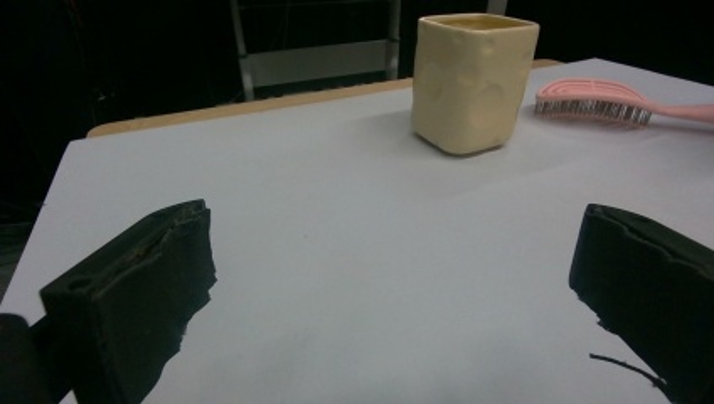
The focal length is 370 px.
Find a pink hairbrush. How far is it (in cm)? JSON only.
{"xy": [581, 98], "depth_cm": 40.3}
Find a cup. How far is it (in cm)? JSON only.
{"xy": [474, 46], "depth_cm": 28.4}
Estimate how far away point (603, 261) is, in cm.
8.0
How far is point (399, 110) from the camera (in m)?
0.448
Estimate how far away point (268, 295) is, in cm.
21.0
